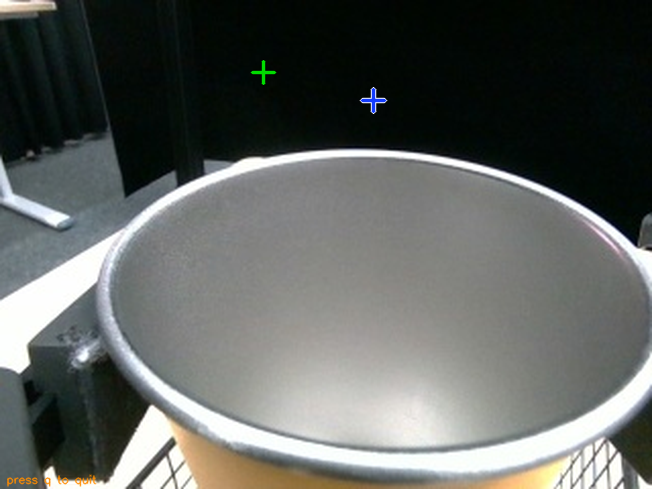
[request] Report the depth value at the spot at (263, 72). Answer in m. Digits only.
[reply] 1.27
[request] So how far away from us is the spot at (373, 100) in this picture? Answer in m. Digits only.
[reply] 1.14
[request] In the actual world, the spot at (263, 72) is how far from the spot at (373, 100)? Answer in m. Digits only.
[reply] 0.35
